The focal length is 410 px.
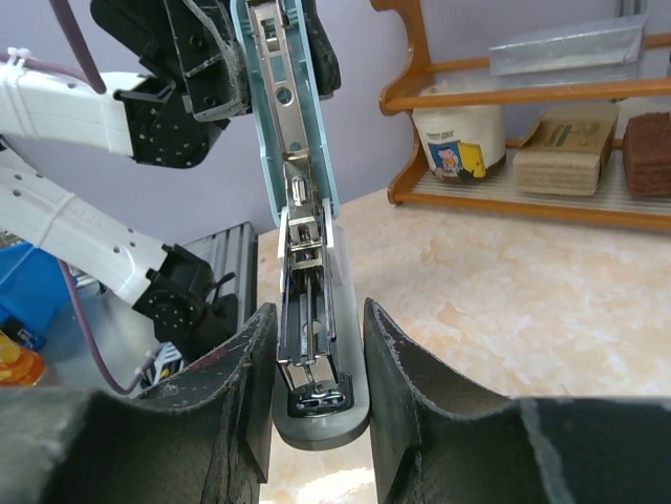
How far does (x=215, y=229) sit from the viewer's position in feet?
2.631

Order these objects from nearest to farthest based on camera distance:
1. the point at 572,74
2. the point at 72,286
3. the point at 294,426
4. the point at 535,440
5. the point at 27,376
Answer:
the point at 535,440 → the point at 294,426 → the point at 72,286 → the point at 572,74 → the point at 27,376

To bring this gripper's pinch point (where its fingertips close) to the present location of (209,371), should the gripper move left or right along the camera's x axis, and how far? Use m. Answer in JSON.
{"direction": "left", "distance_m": 0.023}

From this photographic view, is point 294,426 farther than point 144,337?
No

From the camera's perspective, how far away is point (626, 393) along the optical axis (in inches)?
13.68

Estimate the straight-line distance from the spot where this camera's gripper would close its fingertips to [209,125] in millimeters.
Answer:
230

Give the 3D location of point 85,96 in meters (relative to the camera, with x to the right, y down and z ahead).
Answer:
(-0.198, -0.126, 0.322)

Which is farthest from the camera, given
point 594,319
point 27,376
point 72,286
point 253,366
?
point 27,376

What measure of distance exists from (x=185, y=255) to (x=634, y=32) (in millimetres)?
562

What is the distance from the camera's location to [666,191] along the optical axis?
1.543 feet

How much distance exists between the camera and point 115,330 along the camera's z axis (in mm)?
668

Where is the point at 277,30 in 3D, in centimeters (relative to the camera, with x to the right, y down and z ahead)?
(-2.4, -9.1, 16.5)

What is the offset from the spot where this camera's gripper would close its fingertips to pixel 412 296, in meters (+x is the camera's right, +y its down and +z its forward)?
(0.100, 0.031, 0.366)

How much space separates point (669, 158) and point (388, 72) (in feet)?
1.333

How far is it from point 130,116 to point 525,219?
0.482 metres

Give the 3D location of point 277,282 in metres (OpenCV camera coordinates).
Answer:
(-0.088, 0.042, 0.627)

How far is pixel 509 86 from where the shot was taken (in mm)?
530

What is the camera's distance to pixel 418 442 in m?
0.066

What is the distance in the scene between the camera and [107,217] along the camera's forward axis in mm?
448

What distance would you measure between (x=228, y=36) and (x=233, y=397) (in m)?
0.153

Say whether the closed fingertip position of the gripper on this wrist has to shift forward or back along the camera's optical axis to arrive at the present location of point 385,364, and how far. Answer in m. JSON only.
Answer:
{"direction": "back", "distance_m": 0.049}

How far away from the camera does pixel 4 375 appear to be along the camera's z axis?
588mm

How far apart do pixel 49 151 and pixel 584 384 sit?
2.642ft

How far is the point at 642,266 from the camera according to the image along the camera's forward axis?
0.437m

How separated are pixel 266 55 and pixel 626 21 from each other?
0.496 metres

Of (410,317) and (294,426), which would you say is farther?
(410,317)

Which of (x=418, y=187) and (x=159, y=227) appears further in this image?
(x=159, y=227)
